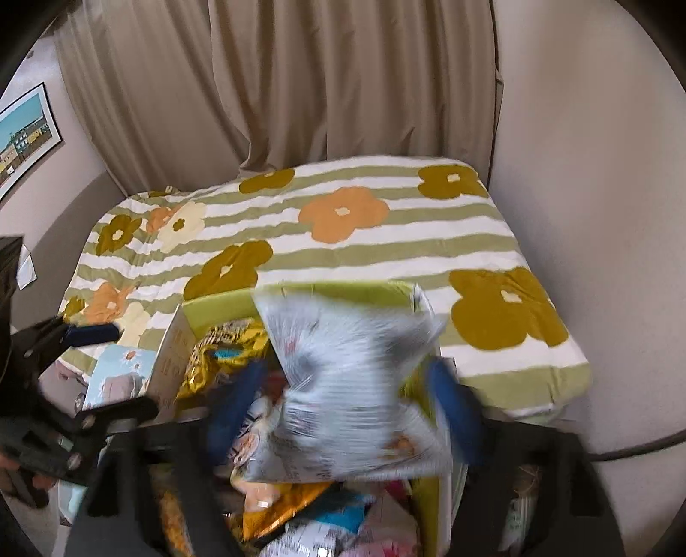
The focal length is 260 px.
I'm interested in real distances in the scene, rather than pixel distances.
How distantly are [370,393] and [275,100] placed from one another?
122.4cm

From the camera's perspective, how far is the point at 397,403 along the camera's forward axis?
0.132 m

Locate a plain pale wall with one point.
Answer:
[592,150]

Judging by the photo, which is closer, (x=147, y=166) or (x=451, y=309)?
(x=451, y=309)

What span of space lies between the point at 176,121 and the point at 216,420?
153.9cm

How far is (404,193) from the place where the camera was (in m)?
0.826

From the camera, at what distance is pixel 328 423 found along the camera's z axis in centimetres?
13.6

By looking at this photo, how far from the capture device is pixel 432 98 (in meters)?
0.848

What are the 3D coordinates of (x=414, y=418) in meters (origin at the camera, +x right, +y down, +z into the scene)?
(0.039, 0.068, 0.128)

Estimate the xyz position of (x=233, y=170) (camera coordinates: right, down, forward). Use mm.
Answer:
(-599, -668, 1231)

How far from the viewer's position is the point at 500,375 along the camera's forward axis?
1.239 feet

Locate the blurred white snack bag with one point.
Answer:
[352, 386]

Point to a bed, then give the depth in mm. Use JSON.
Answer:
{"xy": [343, 240], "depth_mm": 736}

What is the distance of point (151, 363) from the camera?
0.364 meters

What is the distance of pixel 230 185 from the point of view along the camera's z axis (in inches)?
41.67

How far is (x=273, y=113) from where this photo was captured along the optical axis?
953 mm

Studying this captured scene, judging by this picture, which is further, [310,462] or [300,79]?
[300,79]

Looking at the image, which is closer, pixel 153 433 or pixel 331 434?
pixel 153 433

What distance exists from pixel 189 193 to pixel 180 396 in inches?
56.16

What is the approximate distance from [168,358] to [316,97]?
1174mm
